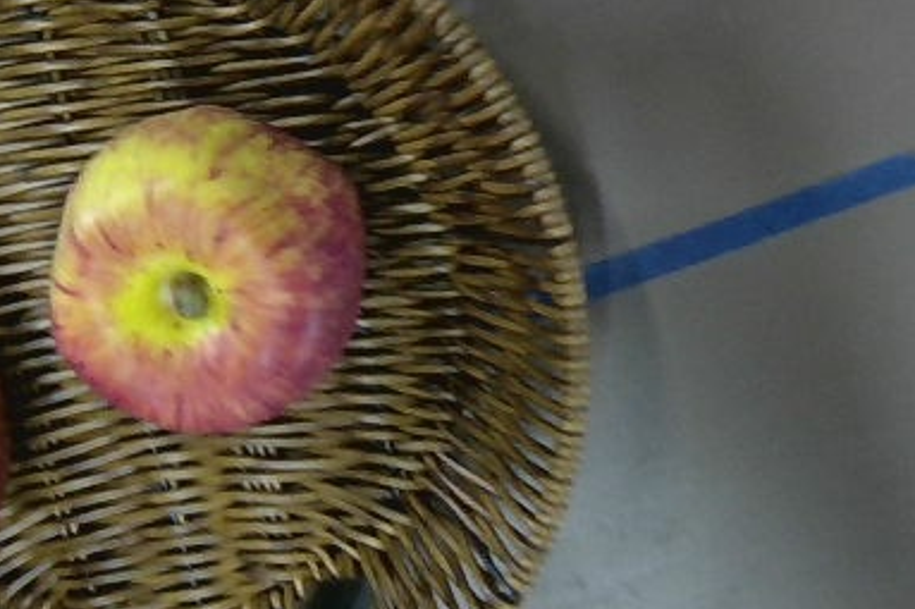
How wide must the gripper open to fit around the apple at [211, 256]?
2.8 inches

